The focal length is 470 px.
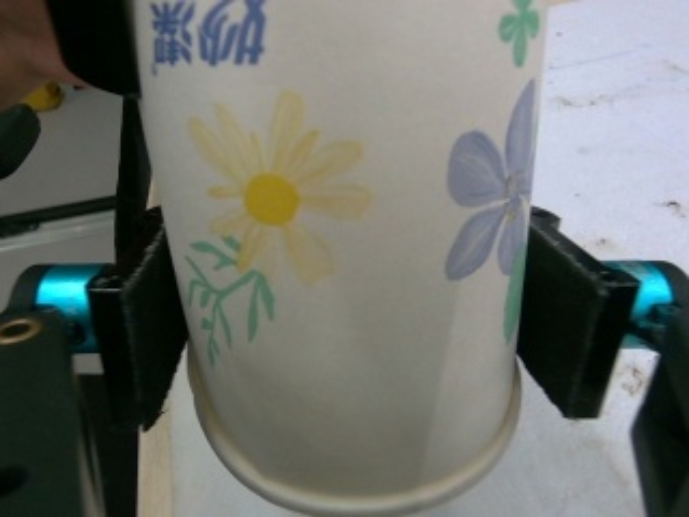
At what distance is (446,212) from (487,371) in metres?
0.031

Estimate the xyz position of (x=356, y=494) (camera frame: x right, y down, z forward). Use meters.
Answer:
(0.002, 0.041, 0.082)

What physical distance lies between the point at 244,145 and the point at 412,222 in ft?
0.085

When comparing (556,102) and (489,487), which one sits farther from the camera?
(556,102)

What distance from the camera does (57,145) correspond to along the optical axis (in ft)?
5.810

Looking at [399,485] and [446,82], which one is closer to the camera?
[446,82]

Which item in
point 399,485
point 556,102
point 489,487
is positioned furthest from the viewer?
point 556,102

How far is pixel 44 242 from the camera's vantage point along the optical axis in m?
1.335

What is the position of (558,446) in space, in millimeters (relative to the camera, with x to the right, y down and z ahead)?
(72, 64, 164)

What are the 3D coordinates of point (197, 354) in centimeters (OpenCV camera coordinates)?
(-2.8, 1.8, 8.6)

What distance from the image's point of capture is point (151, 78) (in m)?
0.066

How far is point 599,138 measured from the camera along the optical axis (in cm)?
30.1

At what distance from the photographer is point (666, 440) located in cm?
7.2

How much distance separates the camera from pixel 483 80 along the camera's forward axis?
0.208 feet

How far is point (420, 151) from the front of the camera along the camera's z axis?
0.209 feet

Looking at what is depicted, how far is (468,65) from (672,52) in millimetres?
419

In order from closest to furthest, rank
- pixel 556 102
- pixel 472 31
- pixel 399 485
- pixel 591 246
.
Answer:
pixel 472 31 < pixel 399 485 < pixel 591 246 < pixel 556 102

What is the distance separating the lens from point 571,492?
15.3 centimetres

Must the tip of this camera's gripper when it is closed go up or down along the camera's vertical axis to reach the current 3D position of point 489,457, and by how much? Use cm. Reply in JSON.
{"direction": "down", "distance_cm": 2.9}

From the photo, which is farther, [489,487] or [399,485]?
[489,487]

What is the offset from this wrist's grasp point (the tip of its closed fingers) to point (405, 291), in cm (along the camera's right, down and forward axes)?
(1.0, -0.3, -4.3)

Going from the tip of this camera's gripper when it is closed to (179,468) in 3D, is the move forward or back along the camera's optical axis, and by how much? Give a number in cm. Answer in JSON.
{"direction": "forward", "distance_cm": 5.1}

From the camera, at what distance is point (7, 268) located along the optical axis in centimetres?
126.0

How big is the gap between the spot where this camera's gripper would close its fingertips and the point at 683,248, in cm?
19.5

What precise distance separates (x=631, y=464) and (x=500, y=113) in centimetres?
14.5

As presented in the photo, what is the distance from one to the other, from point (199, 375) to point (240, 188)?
1.67 inches

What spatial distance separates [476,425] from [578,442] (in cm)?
10.3
